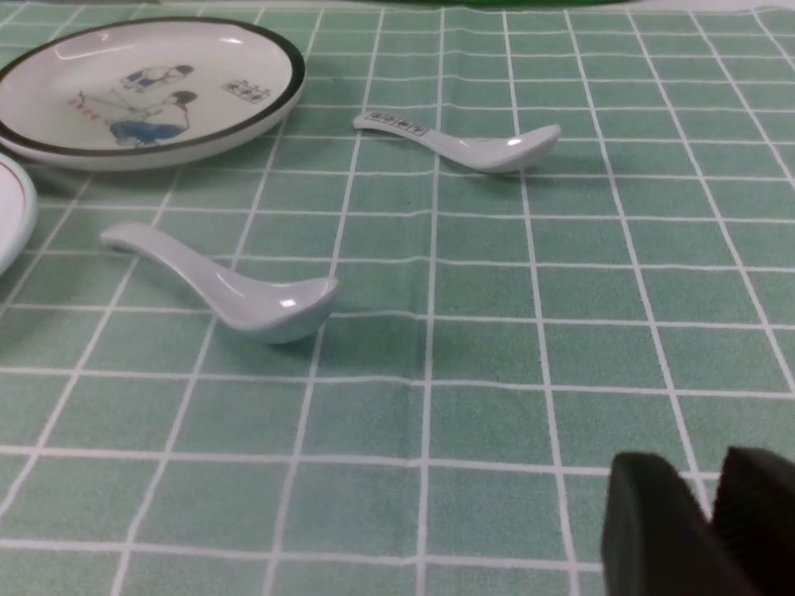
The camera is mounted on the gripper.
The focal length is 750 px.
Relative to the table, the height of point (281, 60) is 18 millimeters.
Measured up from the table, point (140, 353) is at 0 millimeters.
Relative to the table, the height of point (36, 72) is 15 millimeters.
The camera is 227 millimeters above the table.
